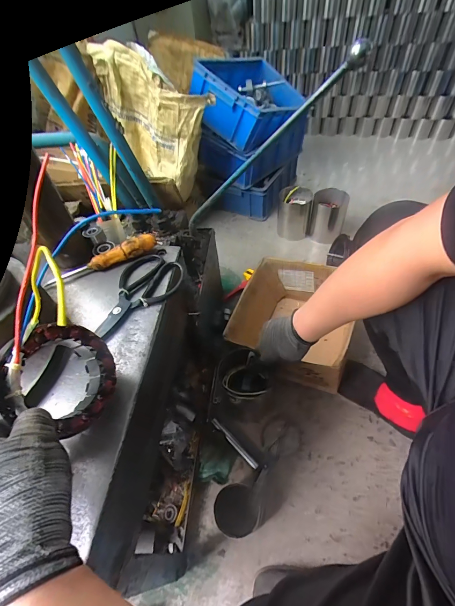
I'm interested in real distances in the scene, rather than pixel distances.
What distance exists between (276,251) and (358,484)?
2.685 ft

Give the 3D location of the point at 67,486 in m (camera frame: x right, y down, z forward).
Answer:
(-0.113, 0.130, 0.217)

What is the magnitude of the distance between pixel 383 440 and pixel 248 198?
0.952m

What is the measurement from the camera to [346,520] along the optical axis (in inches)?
25.13

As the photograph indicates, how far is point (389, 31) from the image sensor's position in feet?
4.927

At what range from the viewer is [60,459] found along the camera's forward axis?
0.733 feet

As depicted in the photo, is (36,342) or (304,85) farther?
(304,85)

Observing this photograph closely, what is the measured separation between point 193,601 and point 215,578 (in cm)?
5.3

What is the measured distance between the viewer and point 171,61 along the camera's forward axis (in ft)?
5.033

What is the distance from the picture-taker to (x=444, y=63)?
1.588 meters

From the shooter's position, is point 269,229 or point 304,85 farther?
point 304,85

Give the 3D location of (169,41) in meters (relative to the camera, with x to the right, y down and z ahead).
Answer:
(-0.274, -1.235, 1.447)

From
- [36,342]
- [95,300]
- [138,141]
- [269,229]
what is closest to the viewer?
[36,342]

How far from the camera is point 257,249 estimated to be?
1.230 meters

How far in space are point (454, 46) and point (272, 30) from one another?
901 millimetres

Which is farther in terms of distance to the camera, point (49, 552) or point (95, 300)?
point (95, 300)

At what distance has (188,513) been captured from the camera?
0.657m

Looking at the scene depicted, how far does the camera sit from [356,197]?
144.4cm

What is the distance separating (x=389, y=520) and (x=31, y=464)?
0.719 m

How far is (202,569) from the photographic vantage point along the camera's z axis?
610mm

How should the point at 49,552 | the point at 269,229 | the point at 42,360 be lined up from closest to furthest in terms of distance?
the point at 49,552 → the point at 42,360 → the point at 269,229

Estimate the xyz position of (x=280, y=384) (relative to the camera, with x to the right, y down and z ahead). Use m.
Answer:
(0.141, 0.216, 0.810)

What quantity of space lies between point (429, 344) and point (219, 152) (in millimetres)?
981
